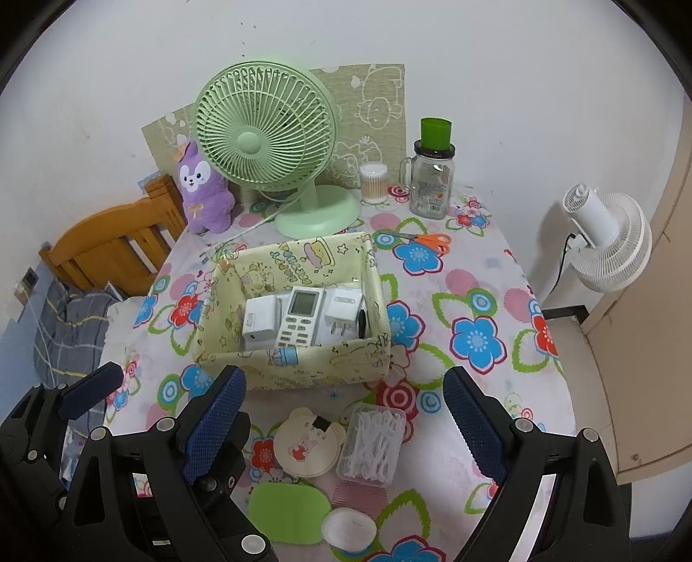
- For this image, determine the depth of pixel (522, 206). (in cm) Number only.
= 58.6
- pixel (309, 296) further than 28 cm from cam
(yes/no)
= yes
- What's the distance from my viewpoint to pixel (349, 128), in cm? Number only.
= 46.9
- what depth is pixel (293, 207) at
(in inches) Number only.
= 20.0
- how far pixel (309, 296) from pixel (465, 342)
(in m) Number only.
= 0.213
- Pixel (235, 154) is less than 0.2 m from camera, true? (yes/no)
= no
